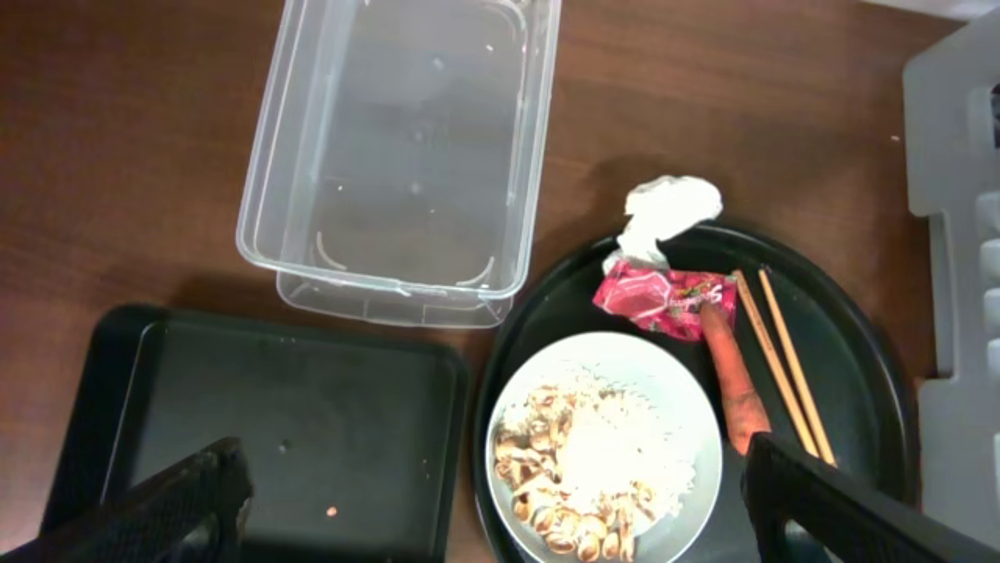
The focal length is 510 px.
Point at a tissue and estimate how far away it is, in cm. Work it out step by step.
Position in the image: (669, 211)
Endpoints: (607, 272), (699, 178)
Size in the image = sqrt((699 - 607)^2 + (272 - 178)^2) = 132 px
Physical size ≈ 10.8 cm
Distance from the camera = focal length * physical size / size in the image = 510 * 10.8 / 132 = 41.7 cm
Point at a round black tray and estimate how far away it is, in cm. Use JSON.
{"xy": [858, 368], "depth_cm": 43.9}
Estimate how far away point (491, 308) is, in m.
0.42
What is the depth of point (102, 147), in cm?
42.3
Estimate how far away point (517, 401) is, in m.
0.40
